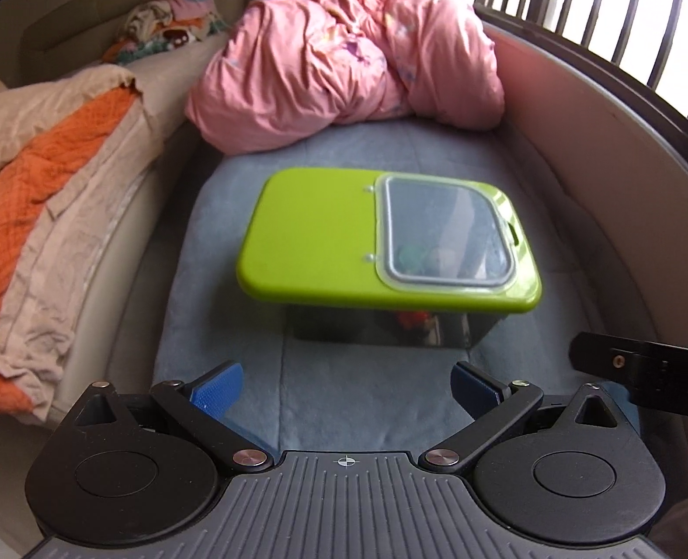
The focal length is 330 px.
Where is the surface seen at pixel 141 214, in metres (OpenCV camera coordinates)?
(-0.618, -0.199, 0.847)

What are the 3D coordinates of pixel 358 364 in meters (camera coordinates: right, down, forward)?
(0.020, 0.117, 0.441)

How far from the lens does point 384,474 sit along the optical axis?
5.7 cm

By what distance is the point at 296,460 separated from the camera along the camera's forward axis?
0.06 meters

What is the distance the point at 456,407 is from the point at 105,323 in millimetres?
804

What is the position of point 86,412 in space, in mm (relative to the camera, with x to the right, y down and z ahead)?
(-75, 38, 67)

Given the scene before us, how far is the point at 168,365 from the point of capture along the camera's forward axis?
1.359ft

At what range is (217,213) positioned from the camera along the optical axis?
0.60 meters

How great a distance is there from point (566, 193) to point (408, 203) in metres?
0.50

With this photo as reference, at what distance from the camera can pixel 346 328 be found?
438mm

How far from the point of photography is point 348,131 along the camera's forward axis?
0.83 meters

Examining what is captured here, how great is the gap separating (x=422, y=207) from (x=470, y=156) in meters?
0.48

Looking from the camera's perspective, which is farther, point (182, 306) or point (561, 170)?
point (561, 170)

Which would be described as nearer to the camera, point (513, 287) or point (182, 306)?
point (513, 287)

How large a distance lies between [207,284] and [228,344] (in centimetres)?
11.6

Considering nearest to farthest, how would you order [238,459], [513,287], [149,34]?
[238,459]
[513,287]
[149,34]

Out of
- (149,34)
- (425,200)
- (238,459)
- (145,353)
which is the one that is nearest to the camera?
(238,459)

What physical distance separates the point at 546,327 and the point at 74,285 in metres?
0.92

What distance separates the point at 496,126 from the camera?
2.747 feet

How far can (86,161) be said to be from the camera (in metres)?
0.53

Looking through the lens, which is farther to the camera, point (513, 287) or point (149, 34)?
point (149, 34)

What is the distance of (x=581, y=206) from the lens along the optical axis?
58.1 centimetres

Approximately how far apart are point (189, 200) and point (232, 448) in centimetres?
119.6
